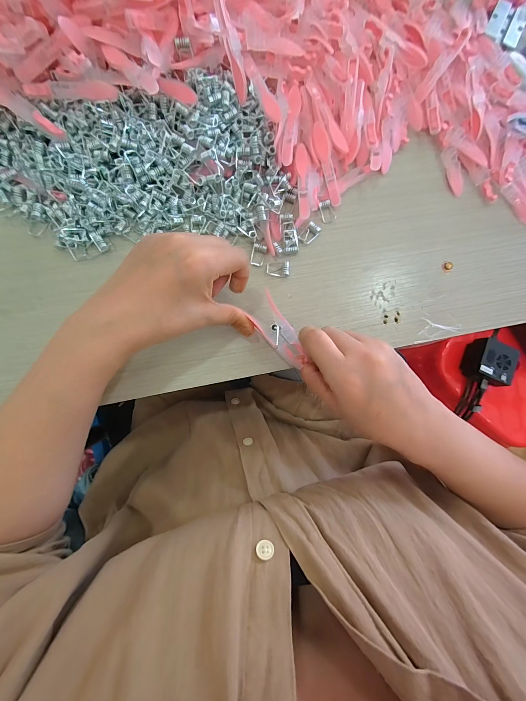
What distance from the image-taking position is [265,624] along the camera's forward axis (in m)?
0.15

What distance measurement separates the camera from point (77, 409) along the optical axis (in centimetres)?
19.8

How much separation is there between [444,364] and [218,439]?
0.50 meters

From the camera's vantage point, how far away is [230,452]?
0.30m

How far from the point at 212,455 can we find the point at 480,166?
17.30 inches

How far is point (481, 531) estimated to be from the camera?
22.3cm

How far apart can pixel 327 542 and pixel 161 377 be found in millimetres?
188

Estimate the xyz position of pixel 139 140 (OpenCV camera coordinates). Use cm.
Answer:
(-11.7, -19.9, 26.2)

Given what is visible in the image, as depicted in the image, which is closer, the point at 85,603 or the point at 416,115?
the point at 85,603

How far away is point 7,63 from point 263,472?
42.6cm

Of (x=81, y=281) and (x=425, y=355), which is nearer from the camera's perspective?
(x=81, y=281)

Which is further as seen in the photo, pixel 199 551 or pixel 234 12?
pixel 234 12

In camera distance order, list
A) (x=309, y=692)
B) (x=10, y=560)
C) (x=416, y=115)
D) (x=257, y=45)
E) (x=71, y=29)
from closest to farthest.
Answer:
(x=309, y=692) < (x=10, y=560) < (x=71, y=29) < (x=257, y=45) < (x=416, y=115)

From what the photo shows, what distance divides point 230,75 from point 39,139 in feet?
0.63

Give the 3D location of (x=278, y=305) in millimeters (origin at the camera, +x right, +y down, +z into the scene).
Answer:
(16, -45, 275)

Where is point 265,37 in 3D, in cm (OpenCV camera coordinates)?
(0.2, -29.8, 26.3)

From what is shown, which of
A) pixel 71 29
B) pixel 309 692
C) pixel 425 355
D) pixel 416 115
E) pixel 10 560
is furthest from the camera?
pixel 425 355

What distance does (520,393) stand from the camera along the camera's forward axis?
1.887ft

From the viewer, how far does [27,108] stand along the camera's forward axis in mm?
240

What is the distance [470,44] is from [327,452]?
1.622ft

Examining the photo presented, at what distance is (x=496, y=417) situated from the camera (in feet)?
2.03

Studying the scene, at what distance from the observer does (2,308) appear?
256mm

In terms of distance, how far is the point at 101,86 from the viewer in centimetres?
24.7
